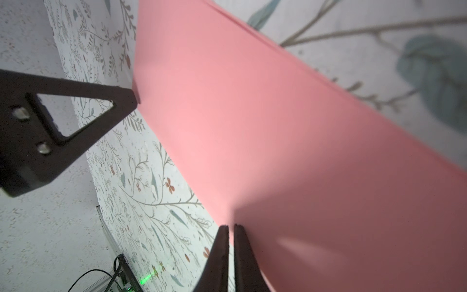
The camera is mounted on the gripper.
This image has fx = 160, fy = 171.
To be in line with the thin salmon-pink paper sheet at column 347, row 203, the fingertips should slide 40 millimeters to the right.
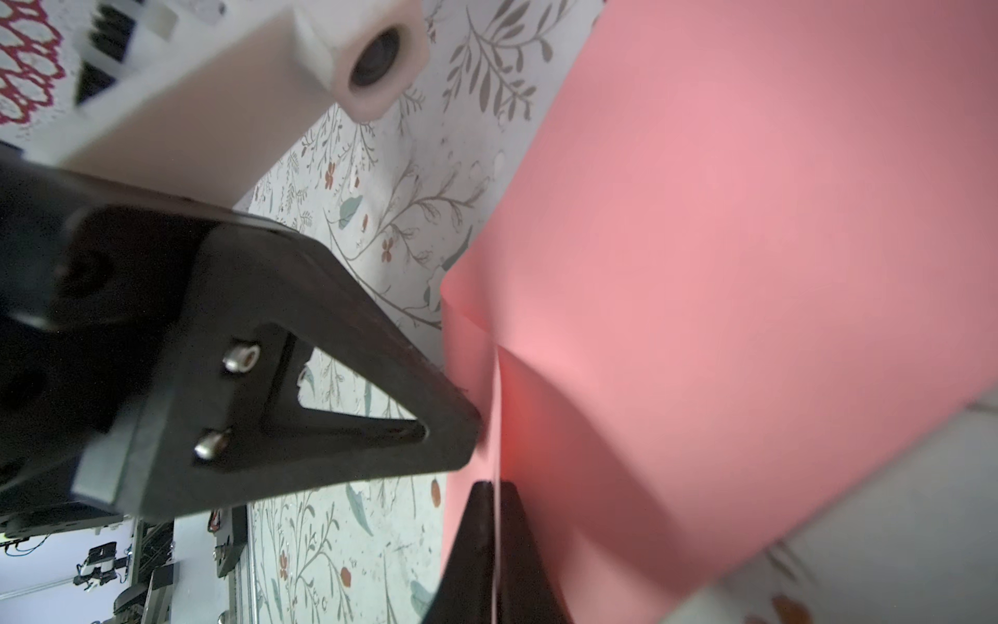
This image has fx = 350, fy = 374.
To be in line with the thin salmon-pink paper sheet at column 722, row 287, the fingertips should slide 43 millimeters to the right.
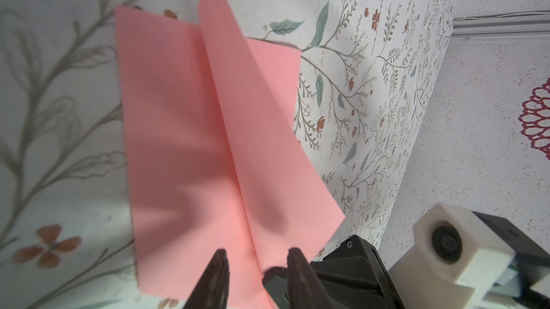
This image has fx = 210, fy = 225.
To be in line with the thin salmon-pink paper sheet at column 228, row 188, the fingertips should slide 16 millimeters to the left.
